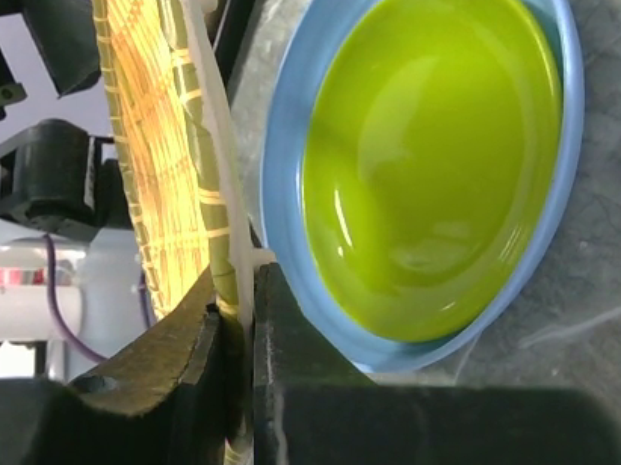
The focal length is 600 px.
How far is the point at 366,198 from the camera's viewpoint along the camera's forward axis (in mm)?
288

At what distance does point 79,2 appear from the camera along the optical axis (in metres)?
0.265

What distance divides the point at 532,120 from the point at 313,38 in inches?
5.95

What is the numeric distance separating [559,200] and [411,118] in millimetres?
97

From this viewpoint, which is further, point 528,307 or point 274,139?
point 274,139

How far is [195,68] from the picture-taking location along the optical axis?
0.336ft

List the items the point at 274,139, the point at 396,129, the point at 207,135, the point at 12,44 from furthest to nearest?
the point at 12,44 → the point at 274,139 → the point at 396,129 → the point at 207,135

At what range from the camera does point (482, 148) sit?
0.229m

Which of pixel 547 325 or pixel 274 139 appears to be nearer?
pixel 547 325

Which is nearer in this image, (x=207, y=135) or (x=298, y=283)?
(x=207, y=135)

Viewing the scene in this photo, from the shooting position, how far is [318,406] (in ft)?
0.110

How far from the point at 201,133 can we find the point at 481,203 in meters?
0.152

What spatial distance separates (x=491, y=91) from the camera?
0.226 m

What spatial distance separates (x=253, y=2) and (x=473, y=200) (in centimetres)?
28.1

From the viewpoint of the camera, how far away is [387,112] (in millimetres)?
279

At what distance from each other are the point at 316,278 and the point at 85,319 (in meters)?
0.598

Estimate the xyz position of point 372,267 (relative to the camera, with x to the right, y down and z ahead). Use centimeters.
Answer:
(2.8, 1.6, 27.3)

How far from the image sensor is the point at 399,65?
272 millimetres

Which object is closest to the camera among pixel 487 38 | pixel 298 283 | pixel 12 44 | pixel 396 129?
pixel 487 38

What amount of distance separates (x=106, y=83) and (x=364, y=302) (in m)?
0.146

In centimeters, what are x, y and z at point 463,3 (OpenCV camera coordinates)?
(6.0, -9.0, 23.2)

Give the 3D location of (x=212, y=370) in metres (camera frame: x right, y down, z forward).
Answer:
(-0.014, 0.020, 0.085)

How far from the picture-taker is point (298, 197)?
0.327 metres
